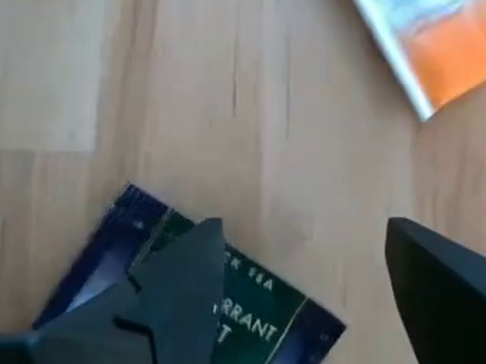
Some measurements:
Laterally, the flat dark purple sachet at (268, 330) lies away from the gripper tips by 0.4 in left.
